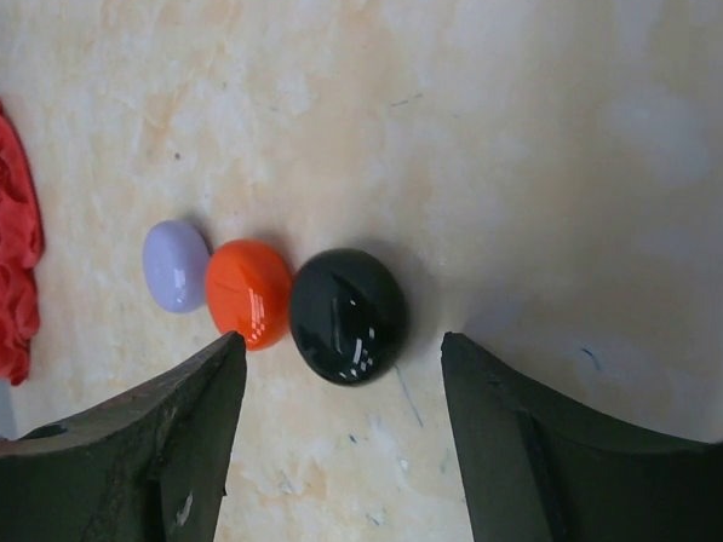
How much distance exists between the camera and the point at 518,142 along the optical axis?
0.424 feet

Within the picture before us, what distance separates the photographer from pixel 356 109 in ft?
0.545

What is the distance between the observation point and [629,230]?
114 mm

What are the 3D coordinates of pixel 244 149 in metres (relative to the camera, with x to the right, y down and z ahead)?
(-0.053, -0.055, 0.213)

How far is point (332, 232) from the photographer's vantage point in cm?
18.3

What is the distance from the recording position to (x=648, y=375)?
11.5cm

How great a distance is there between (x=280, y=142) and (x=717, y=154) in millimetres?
147

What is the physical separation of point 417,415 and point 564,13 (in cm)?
12.9

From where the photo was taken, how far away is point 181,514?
0.089 metres

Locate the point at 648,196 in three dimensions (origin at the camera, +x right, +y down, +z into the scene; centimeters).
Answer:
(6.7, -1.7, 11.0)

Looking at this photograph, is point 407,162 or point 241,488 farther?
point 241,488

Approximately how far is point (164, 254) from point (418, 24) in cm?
16.2

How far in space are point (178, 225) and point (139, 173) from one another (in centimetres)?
7.5

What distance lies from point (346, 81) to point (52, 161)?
344 millimetres

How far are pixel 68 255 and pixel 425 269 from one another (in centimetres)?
36.8

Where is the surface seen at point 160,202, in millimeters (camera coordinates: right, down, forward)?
(-117, -40, 274)

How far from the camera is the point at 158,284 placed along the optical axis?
9.64 inches

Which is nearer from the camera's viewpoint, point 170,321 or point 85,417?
point 85,417

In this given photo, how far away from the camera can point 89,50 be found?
0.313 meters

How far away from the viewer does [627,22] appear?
0.108m

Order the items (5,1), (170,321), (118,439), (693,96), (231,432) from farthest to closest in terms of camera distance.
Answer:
1. (5,1)
2. (170,321)
3. (231,432)
4. (693,96)
5. (118,439)

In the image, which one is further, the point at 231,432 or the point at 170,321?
the point at 170,321

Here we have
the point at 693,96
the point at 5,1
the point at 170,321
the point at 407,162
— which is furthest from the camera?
the point at 5,1
